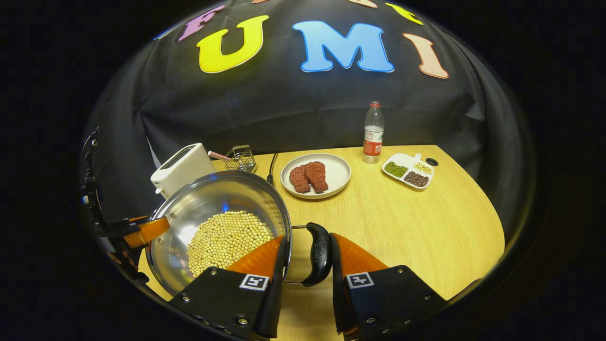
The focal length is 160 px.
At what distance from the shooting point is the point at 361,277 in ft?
0.200

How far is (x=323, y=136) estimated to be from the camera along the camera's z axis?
1.861 ft

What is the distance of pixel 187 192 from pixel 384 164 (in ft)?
1.720

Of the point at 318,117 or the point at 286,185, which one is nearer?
the point at 286,185

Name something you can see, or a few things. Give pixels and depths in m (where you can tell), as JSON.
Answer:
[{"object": "white plate", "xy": [338, 173], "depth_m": 0.446}, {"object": "wooden table", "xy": [416, 222], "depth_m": 0.257}, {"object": "clear bottle", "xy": [373, 132]}]

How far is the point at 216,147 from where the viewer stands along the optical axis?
597 mm

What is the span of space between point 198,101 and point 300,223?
658 mm

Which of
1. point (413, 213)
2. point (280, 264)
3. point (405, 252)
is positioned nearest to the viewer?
point (280, 264)

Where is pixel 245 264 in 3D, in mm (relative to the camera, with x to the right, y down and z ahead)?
(-41, 71, 82)

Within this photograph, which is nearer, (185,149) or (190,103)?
(185,149)

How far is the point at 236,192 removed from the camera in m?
0.235

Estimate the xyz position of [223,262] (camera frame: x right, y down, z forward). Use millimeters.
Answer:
(-112, 138, 154)

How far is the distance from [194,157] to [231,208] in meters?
0.270

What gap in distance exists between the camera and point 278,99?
0.477 meters

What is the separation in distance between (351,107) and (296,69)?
0.251 metres

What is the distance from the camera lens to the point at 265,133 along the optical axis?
1.847 feet

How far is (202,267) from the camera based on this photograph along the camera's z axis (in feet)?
0.469

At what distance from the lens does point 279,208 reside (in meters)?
0.168
